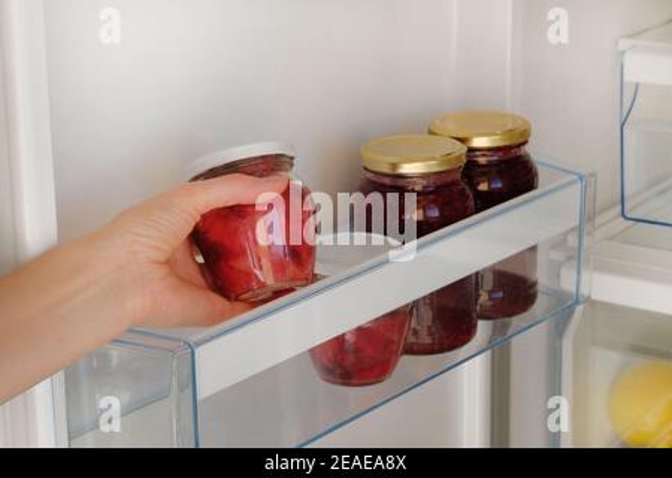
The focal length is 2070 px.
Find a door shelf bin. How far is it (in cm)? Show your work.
Pixel: (281, 333)
Opposite edges: (70, 441), (586, 230)
Size in pixels = sqrt((586 - 70)^2 + (441 - 230)^2) = 557 px
Physical size: about 33.2 cm
Depth = focal length * physical size / size in pixels = 2070 * 33.2 / 557 = 123.4 cm
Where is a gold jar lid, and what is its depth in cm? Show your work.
Pixel: (412, 154)
Opposite edges: (362, 156), (465, 154)
Size in pixels = sqrt((465 - 362)^2 + (156 - 154)^2) = 103 px
Physical size: about 6.7 cm
Depth = focal length * physical size / size in pixels = 2070 * 6.7 / 103 = 134.7 cm
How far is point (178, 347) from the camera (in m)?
1.158
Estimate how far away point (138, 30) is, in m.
1.253
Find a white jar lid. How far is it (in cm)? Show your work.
Pixel: (236, 157)
Opposite edges: (184, 169), (291, 145)
Size in pixels = sqrt((291 - 184)^2 + (169 - 145)^2) = 110 px
Physical size: about 6.7 cm
Depth = focal length * physical size / size in pixels = 2070 * 6.7 / 110 = 126.1 cm
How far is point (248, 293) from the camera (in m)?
1.254
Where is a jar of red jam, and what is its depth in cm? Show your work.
Pixel: (429, 217)
Opposite edges: (409, 135), (451, 350)
Size in pixels = sqrt((451 - 409)^2 + (350 - 135)^2) = 219 px
Physical size: about 14.4 cm
Depth = focal length * physical size / size in pixels = 2070 * 14.4 / 219 = 136.1 cm
